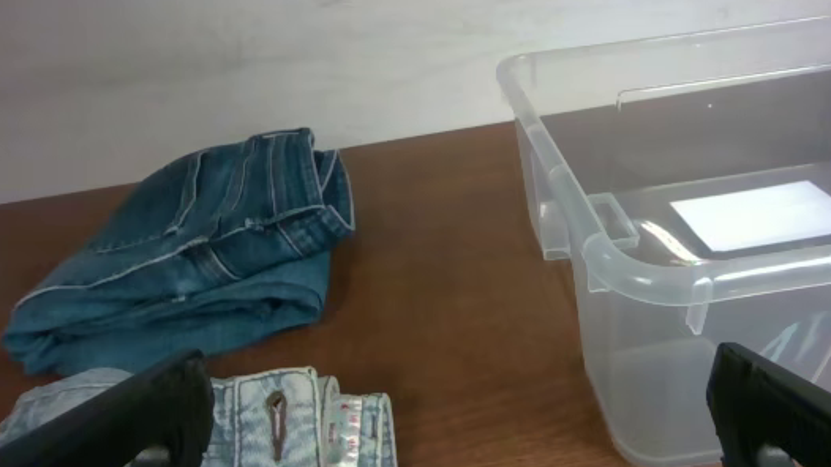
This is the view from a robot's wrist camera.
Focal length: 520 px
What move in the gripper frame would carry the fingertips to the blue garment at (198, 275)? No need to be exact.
0.18 meters to the left, 0.13 meters down and 0.21 meters forward
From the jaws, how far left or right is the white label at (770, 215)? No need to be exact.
0.24 meters to the right
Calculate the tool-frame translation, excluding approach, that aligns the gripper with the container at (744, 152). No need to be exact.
0.24 meters to the right and 0.09 meters down
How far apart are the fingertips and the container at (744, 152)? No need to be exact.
Approx. 0.43 meters
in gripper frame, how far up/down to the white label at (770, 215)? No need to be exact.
0.12 meters down
